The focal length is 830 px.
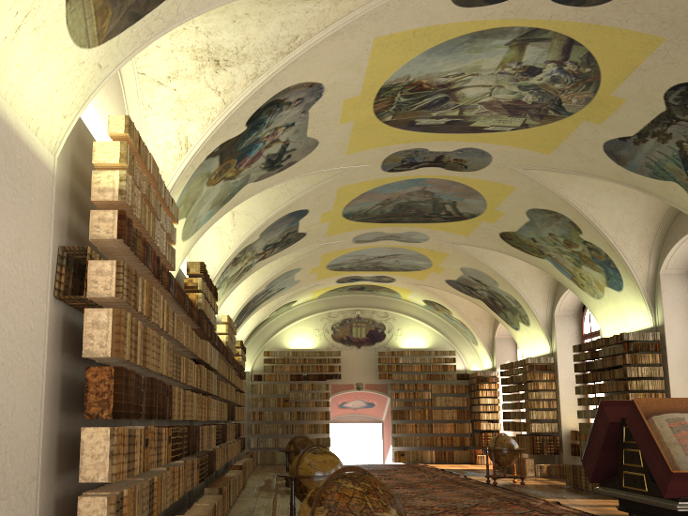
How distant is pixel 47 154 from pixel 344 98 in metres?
7.40

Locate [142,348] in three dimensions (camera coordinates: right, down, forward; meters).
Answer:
(-2.18, 0.98, 8.88)

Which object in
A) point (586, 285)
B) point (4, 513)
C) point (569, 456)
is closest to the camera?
point (4, 513)

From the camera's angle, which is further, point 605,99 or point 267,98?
point 605,99

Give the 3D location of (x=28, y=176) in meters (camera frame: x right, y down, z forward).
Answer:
(-2.58, -0.66, 6.67)

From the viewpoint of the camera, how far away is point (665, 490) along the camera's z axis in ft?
20.6

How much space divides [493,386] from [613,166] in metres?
19.7

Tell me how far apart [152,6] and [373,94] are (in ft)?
22.4

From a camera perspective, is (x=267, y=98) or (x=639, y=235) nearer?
(x=267, y=98)

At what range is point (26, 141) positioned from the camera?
6625 millimetres

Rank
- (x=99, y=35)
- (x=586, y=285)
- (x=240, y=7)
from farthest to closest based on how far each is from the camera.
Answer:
(x=586, y=285) → (x=240, y=7) → (x=99, y=35)

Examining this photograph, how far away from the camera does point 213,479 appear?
2607 centimetres

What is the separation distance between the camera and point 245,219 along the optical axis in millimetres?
19218

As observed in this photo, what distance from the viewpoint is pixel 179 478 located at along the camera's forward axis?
12.1m

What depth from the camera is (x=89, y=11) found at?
6855 millimetres

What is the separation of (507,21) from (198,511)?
27.9 ft

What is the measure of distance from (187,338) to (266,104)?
3919 mm

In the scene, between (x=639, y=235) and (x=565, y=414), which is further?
(x=565, y=414)

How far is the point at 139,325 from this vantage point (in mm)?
8728

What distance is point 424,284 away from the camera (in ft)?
110

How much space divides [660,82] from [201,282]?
868 cm

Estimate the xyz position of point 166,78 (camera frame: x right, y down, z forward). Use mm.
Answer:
(-2433, -2465, 11285)

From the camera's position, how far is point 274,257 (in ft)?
79.5
